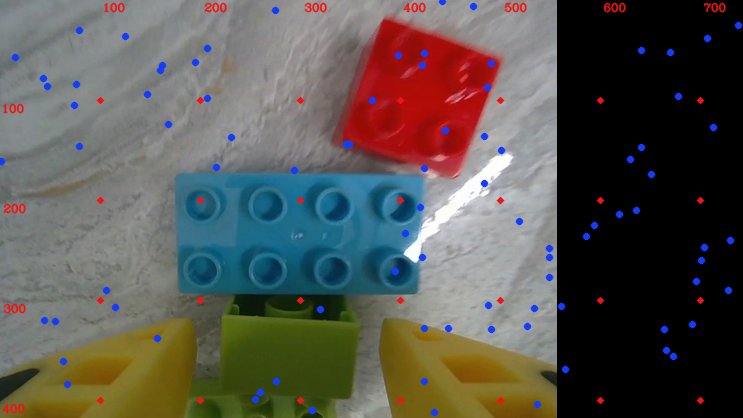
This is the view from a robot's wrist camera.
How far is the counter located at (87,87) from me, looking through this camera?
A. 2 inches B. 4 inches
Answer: B
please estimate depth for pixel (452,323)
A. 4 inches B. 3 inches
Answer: A
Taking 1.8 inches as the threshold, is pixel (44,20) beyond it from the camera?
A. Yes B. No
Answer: A
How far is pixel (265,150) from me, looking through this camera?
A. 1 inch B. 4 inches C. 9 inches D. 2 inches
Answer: B
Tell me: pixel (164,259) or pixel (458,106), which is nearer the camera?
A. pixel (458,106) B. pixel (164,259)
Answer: A
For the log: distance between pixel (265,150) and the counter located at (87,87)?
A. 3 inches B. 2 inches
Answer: B
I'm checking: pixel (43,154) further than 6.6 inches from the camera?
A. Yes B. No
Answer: B
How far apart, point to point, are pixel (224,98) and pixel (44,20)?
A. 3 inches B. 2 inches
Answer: B
